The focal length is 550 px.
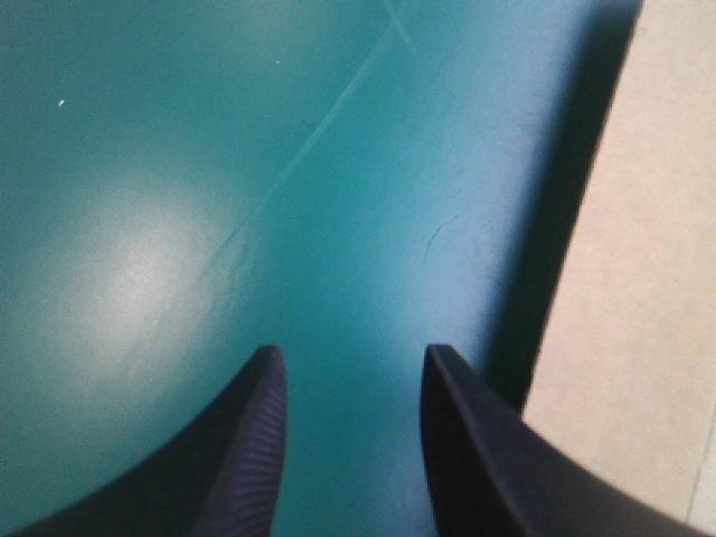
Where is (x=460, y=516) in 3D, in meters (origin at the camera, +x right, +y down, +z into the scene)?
(0.017, 0.043, 0.086)

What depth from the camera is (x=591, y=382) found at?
7.58 inches

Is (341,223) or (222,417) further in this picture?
(341,223)

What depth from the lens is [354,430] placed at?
231mm

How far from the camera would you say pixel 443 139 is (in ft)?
0.819

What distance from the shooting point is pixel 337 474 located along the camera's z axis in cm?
22.9

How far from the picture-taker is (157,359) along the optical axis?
0.235m

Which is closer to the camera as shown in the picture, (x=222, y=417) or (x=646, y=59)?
(x=222, y=417)

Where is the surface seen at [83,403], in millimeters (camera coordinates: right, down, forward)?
(-112, 68, 233)

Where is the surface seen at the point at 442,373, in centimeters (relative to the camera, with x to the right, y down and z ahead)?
(1.6, 2.4, 10.1)

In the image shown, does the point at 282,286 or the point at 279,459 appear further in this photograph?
the point at 282,286

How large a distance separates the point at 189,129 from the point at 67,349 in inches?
4.25

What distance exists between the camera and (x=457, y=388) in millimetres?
96

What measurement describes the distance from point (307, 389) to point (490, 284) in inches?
3.56

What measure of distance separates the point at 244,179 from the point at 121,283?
0.069 metres

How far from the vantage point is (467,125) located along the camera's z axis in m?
0.251

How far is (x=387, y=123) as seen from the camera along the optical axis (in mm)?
251

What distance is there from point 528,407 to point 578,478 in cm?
12.6

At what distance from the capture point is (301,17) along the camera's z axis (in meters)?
0.259

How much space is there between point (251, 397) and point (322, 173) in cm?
16.5

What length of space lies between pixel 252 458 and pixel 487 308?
171 mm
